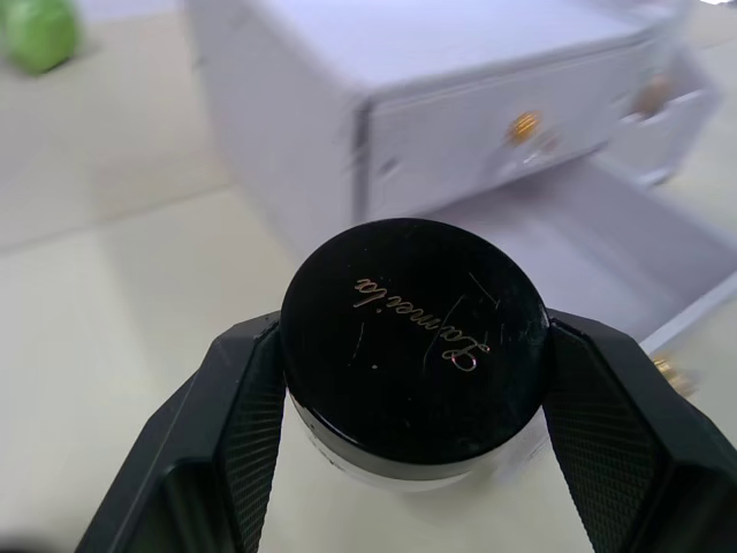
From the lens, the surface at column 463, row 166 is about 18.1 cm away.
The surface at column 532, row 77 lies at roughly 17.3 cm from the camera.
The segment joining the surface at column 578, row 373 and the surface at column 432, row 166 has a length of 11.2 cm.
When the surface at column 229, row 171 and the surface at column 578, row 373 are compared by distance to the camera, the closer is the surface at column 578, row 373.
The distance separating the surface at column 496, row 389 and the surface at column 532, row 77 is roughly 14.2 cm.
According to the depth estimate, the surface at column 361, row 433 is 7.1 cm from the camera.
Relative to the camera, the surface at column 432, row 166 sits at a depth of 17.1 cm.
